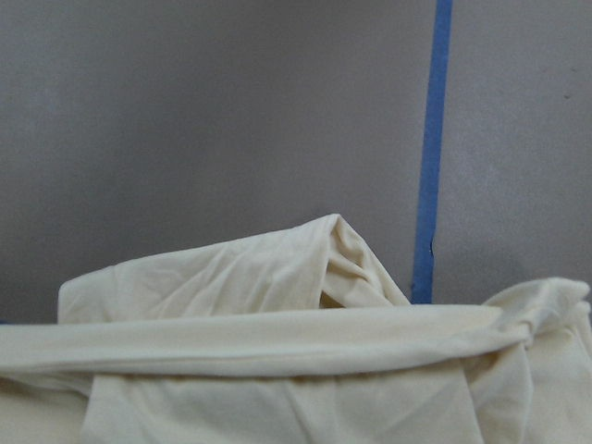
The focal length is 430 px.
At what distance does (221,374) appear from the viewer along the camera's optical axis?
17.6 centimetres

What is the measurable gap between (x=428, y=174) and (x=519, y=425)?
0.411 feet

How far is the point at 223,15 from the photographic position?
277 millimetres

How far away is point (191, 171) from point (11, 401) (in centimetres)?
13.6

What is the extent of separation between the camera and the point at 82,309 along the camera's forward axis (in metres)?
0.201

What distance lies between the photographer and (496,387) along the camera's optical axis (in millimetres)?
174

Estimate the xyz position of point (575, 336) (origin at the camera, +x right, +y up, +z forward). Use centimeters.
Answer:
(12.1, -5.0, 18.5)

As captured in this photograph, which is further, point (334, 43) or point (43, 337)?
point (334, 43)

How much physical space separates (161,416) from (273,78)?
0.627 ft

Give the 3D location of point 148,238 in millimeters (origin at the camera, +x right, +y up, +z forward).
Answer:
(-78, -9, 225)

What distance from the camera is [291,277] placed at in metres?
0.202

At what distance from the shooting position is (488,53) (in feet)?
0.852

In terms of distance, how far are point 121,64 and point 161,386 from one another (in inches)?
7.69

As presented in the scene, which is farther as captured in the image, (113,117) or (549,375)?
(113,117)

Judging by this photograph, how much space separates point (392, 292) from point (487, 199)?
77 millimetres

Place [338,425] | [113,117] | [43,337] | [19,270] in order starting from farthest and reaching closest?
[113,117] → [19,270] → [43,337] → [338,425]

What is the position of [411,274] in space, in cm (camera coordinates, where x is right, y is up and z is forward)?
(5.7, -2.7, 21.4)

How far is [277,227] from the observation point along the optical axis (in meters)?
0.226

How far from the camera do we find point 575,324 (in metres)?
0.187

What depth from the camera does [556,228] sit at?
221 mm

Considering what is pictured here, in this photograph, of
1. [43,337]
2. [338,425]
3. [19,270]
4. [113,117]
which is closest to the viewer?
[338,425]

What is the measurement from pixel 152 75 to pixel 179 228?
0.338 ft

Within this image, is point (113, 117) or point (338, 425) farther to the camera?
point (113, 117)
